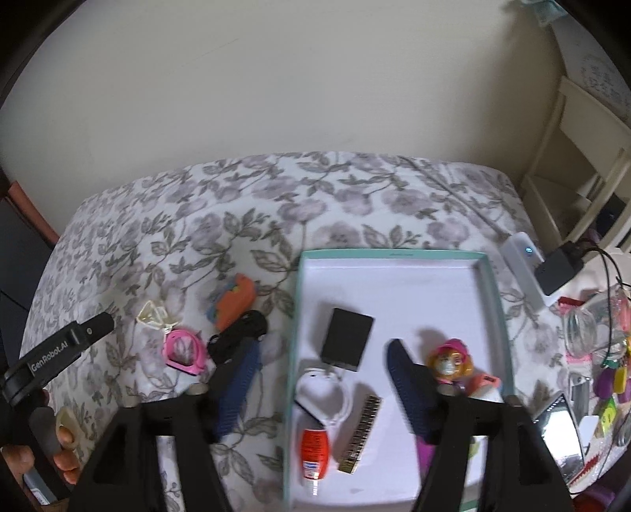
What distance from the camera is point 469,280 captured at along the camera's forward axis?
26.7 centimetres

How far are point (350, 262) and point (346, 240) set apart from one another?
4.1cm

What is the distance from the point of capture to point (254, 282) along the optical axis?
29.6 centimetres

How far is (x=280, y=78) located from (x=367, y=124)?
0.180 metres

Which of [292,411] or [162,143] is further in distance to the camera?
[162,143]

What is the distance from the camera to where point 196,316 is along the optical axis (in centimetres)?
28.0

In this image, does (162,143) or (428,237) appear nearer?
(428,237)

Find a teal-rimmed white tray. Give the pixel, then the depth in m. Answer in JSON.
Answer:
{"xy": [299, 315], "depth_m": 0.252}

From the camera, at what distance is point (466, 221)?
0.313 metres

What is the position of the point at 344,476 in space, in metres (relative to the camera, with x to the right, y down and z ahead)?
(0.024, 0.196, 0.179)

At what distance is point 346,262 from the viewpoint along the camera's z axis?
0.933ft

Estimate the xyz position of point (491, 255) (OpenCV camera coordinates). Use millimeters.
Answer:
(245, -31, 283)

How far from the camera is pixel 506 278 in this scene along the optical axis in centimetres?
26.4

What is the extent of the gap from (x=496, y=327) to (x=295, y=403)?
9.36 inches

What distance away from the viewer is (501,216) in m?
0.317

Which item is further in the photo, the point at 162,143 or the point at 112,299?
the point at 162,143

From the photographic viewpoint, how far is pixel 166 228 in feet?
1.187

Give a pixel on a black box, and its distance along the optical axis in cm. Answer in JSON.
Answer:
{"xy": [347, 338], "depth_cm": 22.0}

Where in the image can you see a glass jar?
[583,331]

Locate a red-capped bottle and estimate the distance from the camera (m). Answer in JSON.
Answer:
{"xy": [314, 447], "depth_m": 0.182}

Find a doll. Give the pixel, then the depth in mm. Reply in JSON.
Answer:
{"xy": [450, 358], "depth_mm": 195}

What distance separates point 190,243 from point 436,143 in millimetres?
479

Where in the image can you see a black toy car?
(237, 342)
